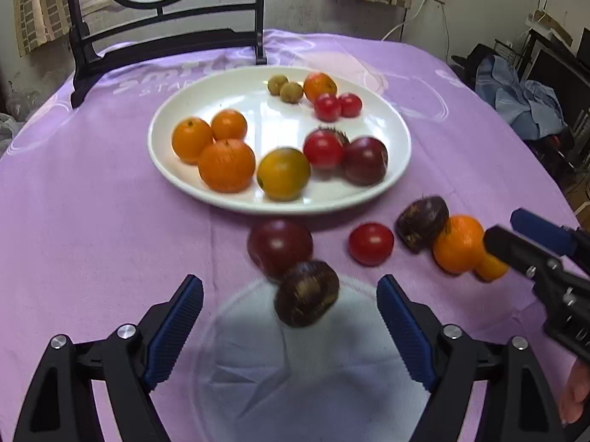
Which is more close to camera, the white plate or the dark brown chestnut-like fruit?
The dark brown chestnut-like fruit.

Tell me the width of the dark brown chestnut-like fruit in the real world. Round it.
4cm.

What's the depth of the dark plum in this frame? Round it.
15cm.

